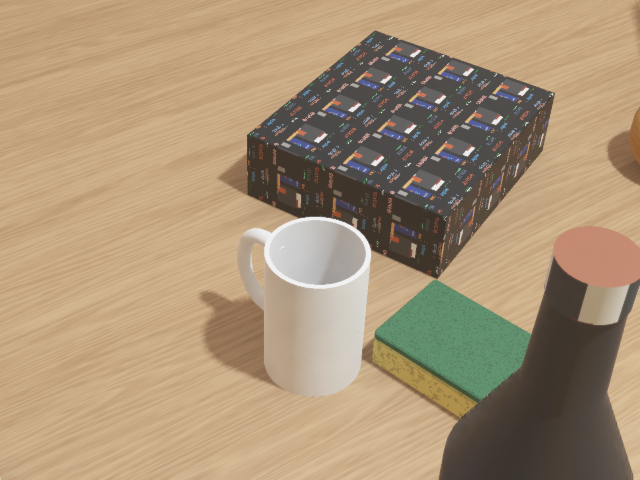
Q: What depth would a depth sensor at the camera report for the sponge near column 449, row 347 in m?
A: 0.678
Q: Depth comparison between the box near column 400, row 148 and the mug near column 310, row 314: which is farther?
A: box
Q: What's the distance from my viewpoint to the spot at pixel column 302, row 244 in m?
A: 0.675
Q: Which is farther from the spot the photo was taken from, the spot at pixel column 176, row 222 or the spot at pixel column 182, row 35?
A: spot at pixel column 182, row 35
Q: I'm wondering how far the box near column 400, row 148 is from the spot at pixel column 428, row 205. (in m)
A: 0.069
Q: Which of the spot at pixel column 172, row 103 and the spot at pixel column 288, row 161 is at the greater distance from the camera?
A: spot at pixel column 172, row 103
Q: I'd like the distance from the camera to the spot at pixel column 428, row 205. (in m)
A: 0.738
